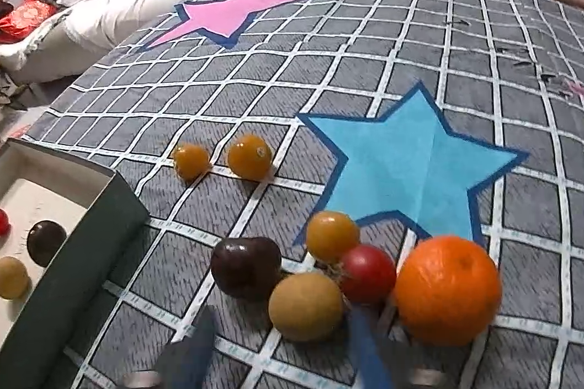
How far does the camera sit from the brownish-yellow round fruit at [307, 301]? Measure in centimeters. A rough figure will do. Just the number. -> 11
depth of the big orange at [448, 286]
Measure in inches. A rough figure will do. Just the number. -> 4
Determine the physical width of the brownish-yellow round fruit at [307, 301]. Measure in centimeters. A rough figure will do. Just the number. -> 3
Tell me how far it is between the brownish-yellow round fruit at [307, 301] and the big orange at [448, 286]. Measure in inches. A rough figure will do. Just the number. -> 2
